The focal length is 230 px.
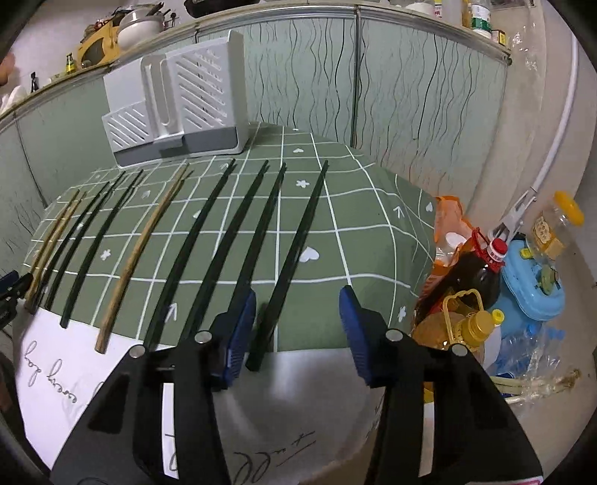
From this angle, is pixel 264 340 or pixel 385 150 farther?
pixel 385 150

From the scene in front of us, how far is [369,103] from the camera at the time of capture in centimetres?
48.7

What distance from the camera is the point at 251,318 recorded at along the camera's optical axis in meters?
0.105

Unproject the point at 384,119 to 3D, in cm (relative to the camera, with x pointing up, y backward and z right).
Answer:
(30.8, -50.5, 22.7)

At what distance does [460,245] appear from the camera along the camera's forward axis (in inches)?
16.14

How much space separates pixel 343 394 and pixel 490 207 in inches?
27.22

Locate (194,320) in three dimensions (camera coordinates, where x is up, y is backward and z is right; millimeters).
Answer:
(-52, -128, -64)

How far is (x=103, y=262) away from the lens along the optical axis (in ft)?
0.519

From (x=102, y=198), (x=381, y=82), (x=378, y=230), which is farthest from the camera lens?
(x=381, y=82)

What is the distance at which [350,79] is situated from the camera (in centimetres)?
46.4

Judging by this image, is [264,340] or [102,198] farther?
[102,198]

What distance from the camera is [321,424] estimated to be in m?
0.088

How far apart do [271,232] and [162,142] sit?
0.247 meters

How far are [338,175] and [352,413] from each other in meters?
0.228

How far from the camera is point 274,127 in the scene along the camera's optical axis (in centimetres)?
39.7

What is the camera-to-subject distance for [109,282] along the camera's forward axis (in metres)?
0.143

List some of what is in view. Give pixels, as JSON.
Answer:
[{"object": "blue container", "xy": [529, 283]}]
